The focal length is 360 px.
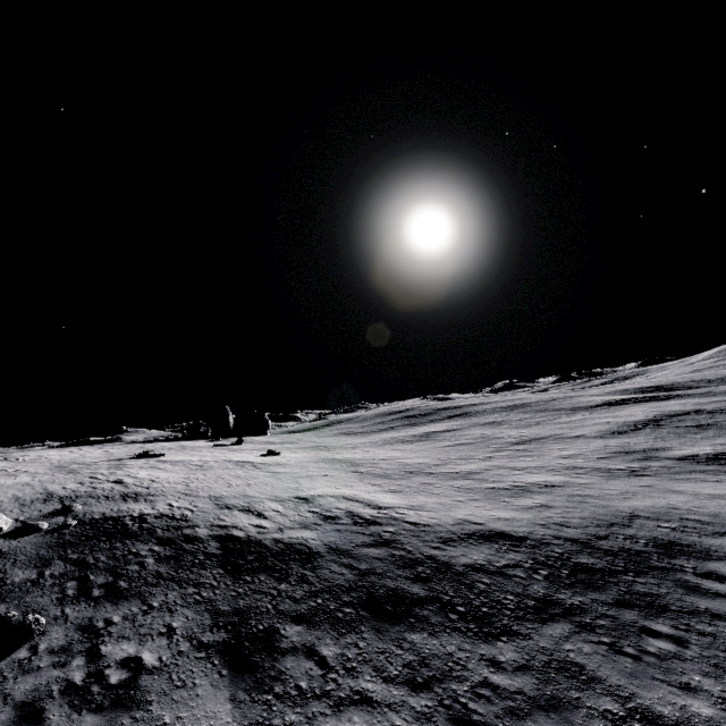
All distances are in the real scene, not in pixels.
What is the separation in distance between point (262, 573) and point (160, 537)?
18.7ft

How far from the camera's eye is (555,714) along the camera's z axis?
7.29 meters

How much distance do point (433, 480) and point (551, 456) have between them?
1076 cm

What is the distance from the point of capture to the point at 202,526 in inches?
662

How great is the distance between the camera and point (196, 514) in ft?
59.6

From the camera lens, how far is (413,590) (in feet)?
38.8

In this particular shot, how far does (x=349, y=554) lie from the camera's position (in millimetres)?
14406

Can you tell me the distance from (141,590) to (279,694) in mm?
6677

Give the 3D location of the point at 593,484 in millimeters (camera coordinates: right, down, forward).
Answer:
(12997, 6866, 20438)

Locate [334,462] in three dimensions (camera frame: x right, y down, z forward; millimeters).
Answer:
(-2824, 9690, 35438)

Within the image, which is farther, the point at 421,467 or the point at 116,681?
the point at 421,467

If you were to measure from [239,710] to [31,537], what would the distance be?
13.3 m

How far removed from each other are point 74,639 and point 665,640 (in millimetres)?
15204

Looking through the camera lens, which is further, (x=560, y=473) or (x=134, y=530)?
(x=560, y=473)

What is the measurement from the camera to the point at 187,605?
11383 millimetres

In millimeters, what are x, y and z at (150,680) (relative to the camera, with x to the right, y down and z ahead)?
(-5054, 7533, 8625)

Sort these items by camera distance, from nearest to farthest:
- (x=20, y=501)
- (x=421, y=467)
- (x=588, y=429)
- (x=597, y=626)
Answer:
(x=597, y=626) → (x=20, y=501) → (x=421, y=467) → (x=588, y=429)

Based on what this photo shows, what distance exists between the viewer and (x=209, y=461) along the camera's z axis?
34781mm

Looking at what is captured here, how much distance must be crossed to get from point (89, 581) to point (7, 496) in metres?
11.8

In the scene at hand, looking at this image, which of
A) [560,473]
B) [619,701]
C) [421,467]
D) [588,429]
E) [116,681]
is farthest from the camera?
[588,429]

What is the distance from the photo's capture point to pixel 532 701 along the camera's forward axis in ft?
25.0

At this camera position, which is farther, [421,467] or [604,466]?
[421,467]

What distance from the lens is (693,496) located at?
1705 cm
